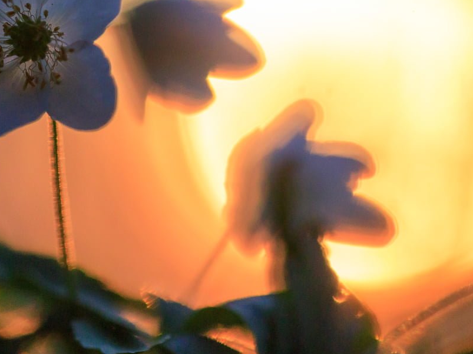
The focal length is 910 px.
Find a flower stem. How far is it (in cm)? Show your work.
Position in the image: (60, 205)
Opposite edges: (50, 117), (72, 299)
Apparent size = sqrt((72 - 50)^2 + (299 - 117)^2) = 183 px
Real size: about 2.6 cm
Depth = focal length * real size / apparent size = 910 * 2.6 / 183 = 12.9 cm
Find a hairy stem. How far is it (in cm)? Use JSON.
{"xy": [436, 309], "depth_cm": 13.4}
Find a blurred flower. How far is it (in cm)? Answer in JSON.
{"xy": [21, 42], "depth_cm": 13.3}
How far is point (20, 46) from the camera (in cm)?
13.3
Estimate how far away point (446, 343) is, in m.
0.133
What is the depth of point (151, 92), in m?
0.153
